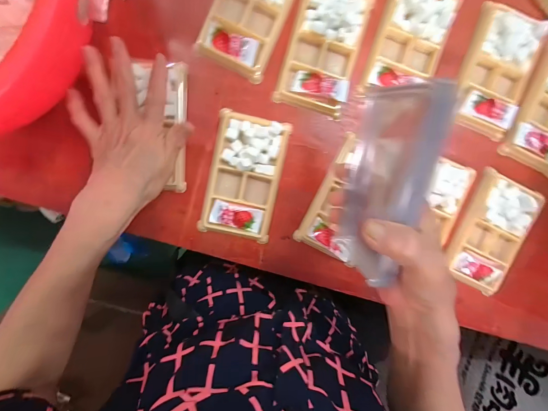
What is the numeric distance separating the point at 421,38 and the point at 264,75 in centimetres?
18.4

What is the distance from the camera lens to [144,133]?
26.8cm

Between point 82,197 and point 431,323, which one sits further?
point 82,197

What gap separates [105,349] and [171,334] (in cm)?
31.6

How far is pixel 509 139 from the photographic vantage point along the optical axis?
348mm

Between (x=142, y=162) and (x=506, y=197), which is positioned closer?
(x=142, y=162)

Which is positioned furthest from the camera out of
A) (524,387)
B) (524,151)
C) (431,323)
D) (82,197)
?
(524,387)

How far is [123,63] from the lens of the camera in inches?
10.47

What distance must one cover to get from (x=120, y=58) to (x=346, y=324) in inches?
16.82

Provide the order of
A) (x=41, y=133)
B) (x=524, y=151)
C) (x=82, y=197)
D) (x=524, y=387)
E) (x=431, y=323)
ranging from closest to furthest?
(x=431, y=323)
(x=82, y=197)
(x=41, y=133)
(x=524, y=151)
(x=524, y=387)

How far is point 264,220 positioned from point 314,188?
0.228 feet

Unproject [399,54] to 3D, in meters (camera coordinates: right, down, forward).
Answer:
(0.142, -0.172, 0.330)

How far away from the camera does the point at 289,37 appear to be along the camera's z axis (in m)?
0.316

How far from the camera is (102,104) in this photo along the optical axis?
0.864 ft

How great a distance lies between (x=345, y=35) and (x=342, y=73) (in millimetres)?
38

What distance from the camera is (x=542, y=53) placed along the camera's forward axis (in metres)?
0.346

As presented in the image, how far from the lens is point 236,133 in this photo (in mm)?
308

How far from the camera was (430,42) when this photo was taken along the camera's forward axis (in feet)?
1.073

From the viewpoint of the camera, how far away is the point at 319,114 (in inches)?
12.63

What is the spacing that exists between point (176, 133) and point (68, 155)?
123mm

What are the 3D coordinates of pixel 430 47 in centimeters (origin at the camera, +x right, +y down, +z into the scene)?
(17.6, -17.8, 32.9)

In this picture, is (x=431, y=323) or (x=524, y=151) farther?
(x=524, y=151)

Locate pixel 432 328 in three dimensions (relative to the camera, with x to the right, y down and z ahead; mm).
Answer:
(120, 95, 216)
